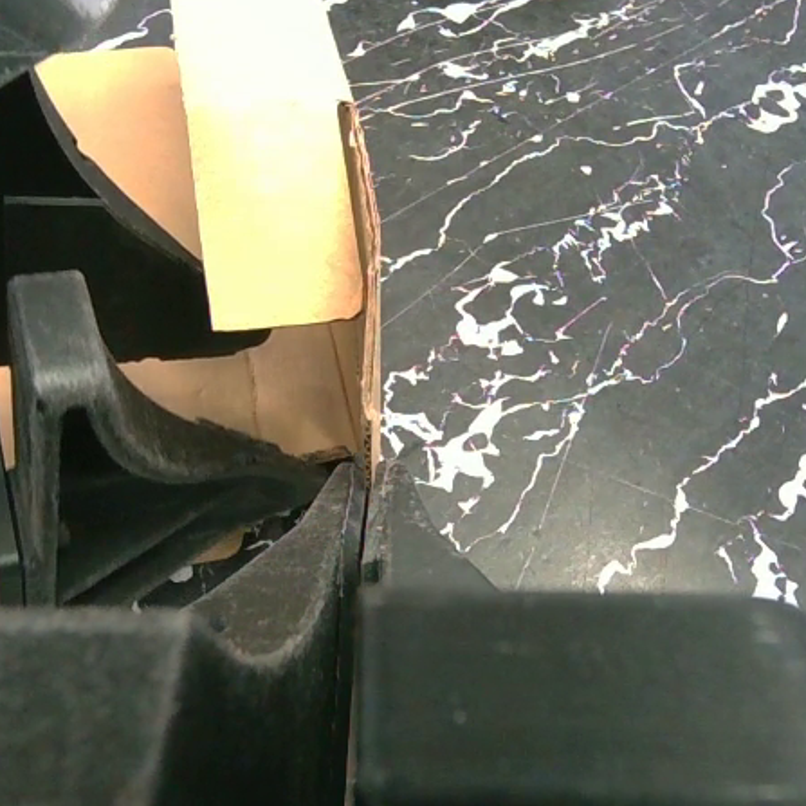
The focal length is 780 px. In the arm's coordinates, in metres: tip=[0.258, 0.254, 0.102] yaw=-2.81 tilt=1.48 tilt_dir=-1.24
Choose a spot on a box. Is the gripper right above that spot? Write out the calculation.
Box: pixel (215, 123)
Where the gripper would land: (362, 630)
Error right in the picture ~ -0.027 m
Error up in the picture ~ 0.040 m
Picture right, in the arm's axes = (cos(yaw), sin(yaw)) = (cos(-2.81), sin(-2.81)) = (-0.946, -0.326)
Picture up, in the arm's axes = (-sin(yaw), cos(yaw)) = (0.326, -0.946)
Move = error right * picture right + error up * picture up = -0.027 * (-0.946, -0.326) + 0.040 * (0.326, -0.946) = (0.039, -0.029) m
New position = tip + move = (0.258, 0.254) + (0.039, -0.029) = (0.297, 0.225) m
Distance to move = sqrt(0.039**2 + (-0.029)**2) = 0.049 m
Lined up (within 0.02 m)? 0.049 >= 0.02, so no
